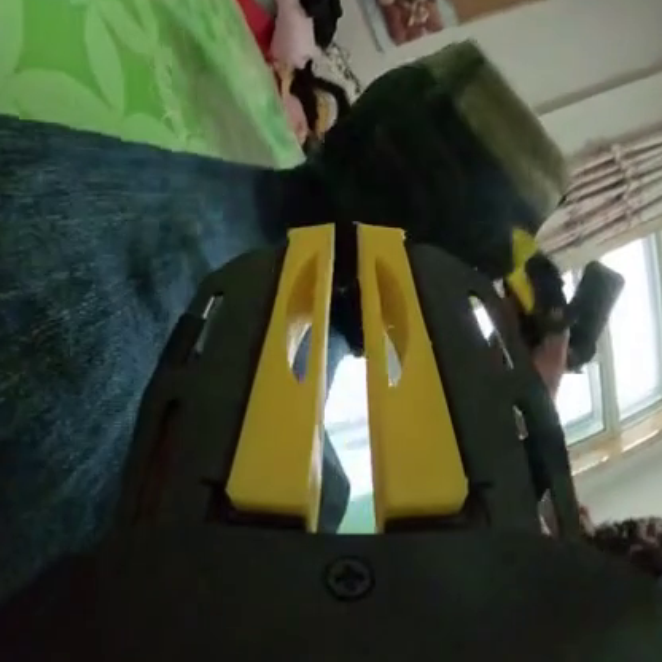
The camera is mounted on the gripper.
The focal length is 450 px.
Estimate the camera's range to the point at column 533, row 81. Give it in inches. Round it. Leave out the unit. 99
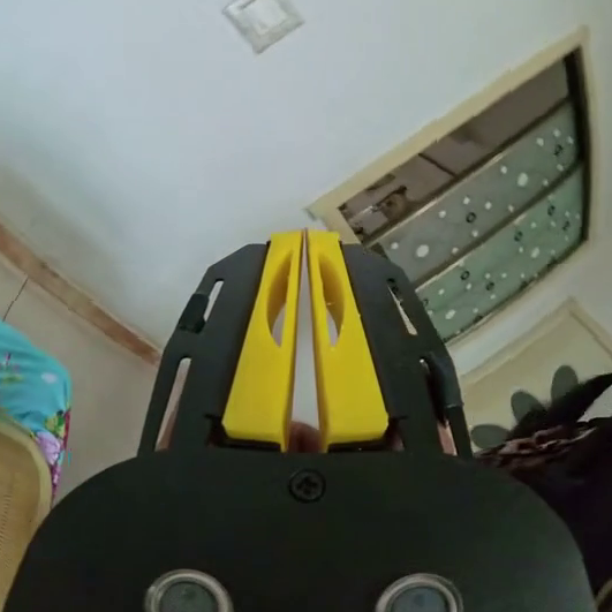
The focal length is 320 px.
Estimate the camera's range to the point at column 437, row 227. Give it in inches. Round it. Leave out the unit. 56
